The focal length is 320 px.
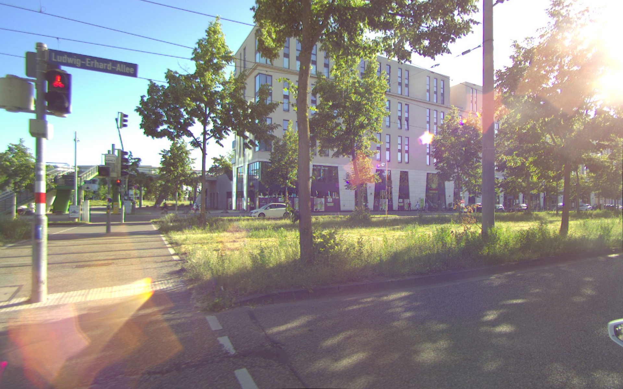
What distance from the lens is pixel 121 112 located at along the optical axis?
59.3 ft

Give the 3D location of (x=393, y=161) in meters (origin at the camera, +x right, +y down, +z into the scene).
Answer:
(13.78, -5.99, 55.64)

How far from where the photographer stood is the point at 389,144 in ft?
181

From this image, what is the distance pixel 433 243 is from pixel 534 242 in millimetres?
3168

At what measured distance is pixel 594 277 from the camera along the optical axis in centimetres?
613

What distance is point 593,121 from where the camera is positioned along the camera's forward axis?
34.1 ft

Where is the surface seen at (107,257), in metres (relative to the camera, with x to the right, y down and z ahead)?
(-4.72, 1.33, 7.31)

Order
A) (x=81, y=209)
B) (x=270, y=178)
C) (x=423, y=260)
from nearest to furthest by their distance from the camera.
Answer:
(x=423, y=260), (x=81, y=209), (x=270, y=178)

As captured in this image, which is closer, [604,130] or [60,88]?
[60,88]

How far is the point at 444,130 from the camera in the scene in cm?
2547

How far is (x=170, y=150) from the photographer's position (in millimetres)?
25775

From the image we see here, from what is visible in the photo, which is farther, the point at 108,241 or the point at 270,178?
the point at 270,178

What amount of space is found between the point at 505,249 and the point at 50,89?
28.9 feet

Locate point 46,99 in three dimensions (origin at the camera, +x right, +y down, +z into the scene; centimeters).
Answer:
(-362, -127, 432)

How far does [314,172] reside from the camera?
6.12 m

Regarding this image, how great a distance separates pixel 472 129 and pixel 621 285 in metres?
21.5

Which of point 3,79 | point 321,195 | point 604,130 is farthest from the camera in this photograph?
point 321,195

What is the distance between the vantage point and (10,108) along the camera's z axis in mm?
4270

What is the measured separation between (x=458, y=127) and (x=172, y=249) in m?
23.4

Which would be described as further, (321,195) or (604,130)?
(321,195)

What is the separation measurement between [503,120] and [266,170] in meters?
22.5

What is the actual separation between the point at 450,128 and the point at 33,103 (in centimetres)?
2527

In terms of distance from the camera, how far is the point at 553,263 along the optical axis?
7.56m
